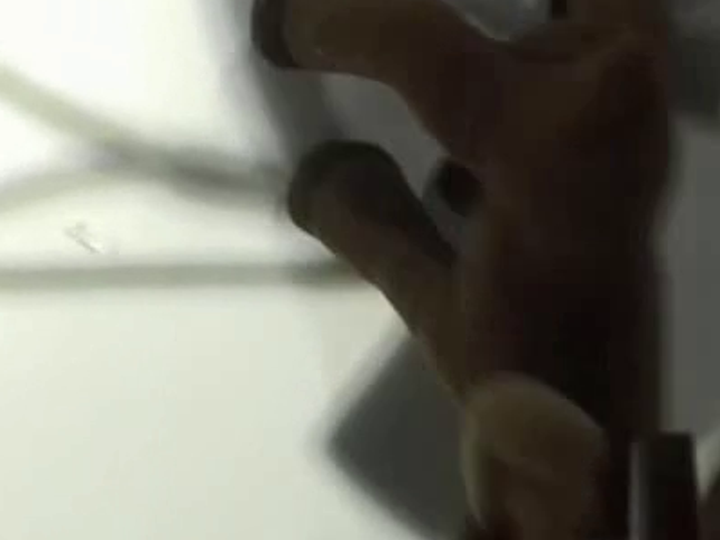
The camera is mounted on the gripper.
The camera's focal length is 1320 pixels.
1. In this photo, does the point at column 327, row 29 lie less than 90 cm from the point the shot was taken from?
Yes
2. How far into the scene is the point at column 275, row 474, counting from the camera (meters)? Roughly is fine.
0.43
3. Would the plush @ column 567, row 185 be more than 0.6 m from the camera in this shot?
No
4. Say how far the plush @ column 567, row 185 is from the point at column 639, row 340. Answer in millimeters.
45
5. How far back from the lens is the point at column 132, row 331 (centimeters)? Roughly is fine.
42
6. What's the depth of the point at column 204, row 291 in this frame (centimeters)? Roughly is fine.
42
